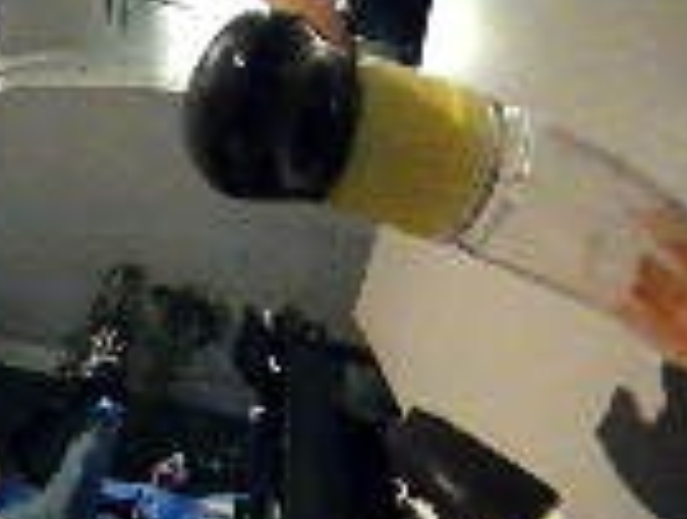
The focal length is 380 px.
[request] What distance separates the point at (145, 267) from the camera? Say it as you would aloud.
[reply] One hundred ninety-seven centimetres.
[request] How far back from the lens is the point at (201, 190)? Say it as you would aloud.
[reply] One hundred eighty-five centimetres.
[request] How far is the point at (109, 129) located from the point at (226, 338)? Say it as you would aloud.
[reply] One hundred thirty centimetres.
[request] camera to the point at (516, 78) distance pls
Say it as you would aloud.
[reply] Forty-four centimetres.
